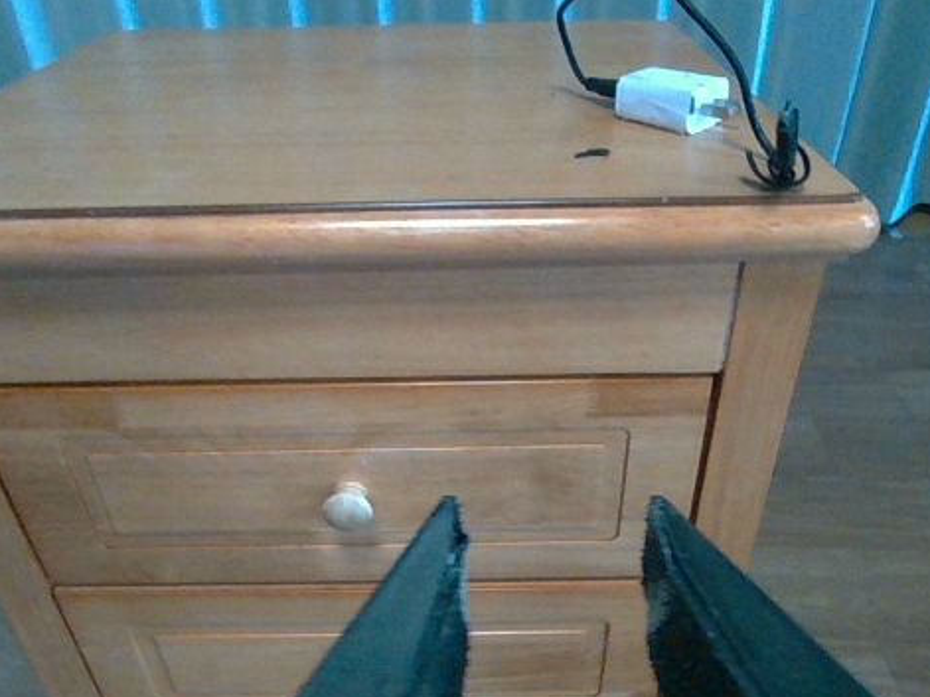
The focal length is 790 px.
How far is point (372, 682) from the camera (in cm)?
6.6
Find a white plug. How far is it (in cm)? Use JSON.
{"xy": [674, 99], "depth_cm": 39.9}
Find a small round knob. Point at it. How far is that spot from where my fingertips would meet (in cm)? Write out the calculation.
Where the fingertips would meet: at (532, 516), depth ≈ 10.0 cm
Small round knob: at (350, 506), depth ≈ 40.2 cm
Ahead = object depth - fingertip depth = 40.2 - 10.0 = 30.2 cm
Right of the fingertips ≈ -6.9 cm
Down from the fingertips ≈ 6.3 cm
Straight-line distance = sqrt(ahead^2 + right^2 + down^2) = sqrt(30.2^2 + (-6.9)^2 + 6.3^2) = 31.6 cm
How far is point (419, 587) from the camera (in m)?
0.079
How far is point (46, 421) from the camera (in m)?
0.394
